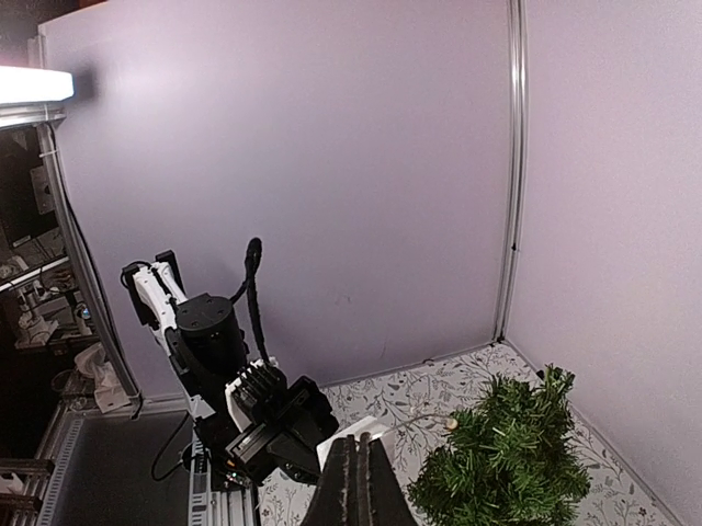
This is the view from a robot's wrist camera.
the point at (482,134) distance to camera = 0.799 metres.
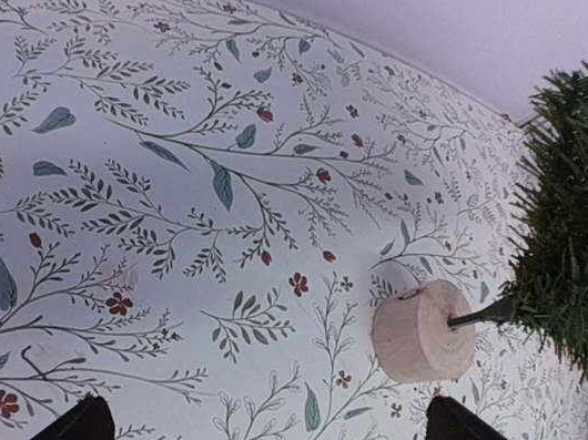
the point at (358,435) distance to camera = 0.250 metres.
